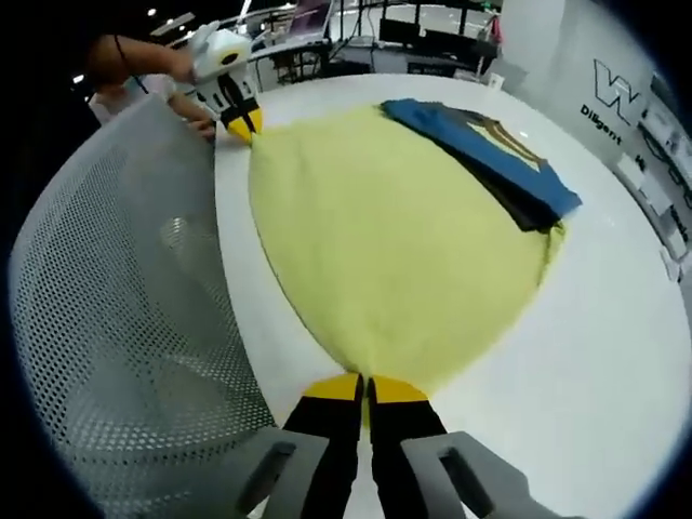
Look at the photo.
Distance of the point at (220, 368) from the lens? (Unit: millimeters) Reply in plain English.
About 120 mm from the camera.

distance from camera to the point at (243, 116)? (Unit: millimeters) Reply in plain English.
232 mm or so.

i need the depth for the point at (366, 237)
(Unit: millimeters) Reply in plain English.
Depth: 173 mm.

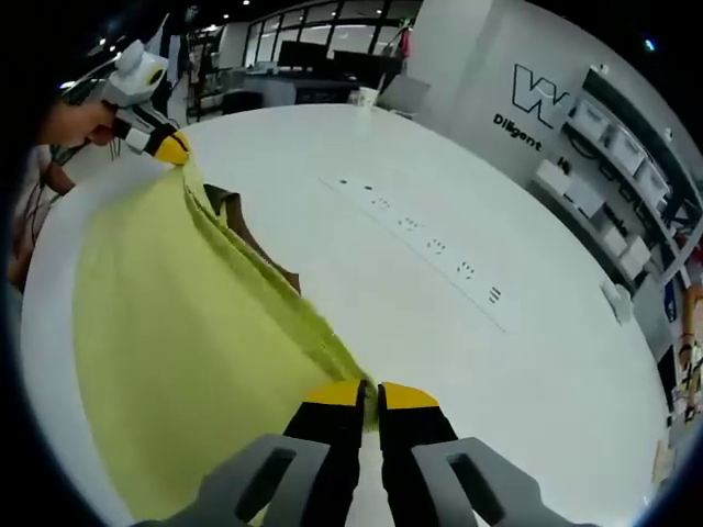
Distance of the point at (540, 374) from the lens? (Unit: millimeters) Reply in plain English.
About 174 mm from the camera.

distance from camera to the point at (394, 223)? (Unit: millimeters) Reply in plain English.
258 mm or so.

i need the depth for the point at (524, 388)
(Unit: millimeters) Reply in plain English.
Depth: 161 mm.

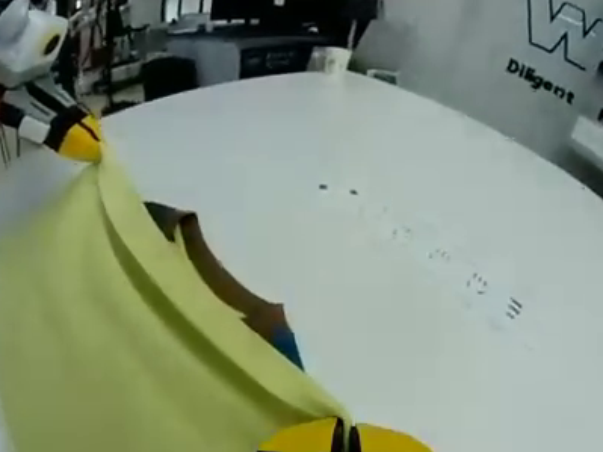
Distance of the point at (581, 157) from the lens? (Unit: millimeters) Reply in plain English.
About 1548 mm from the camera.

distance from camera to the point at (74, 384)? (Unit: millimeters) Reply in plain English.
144 mm or so.

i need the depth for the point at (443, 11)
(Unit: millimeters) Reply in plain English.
Depth: 1694 mm.

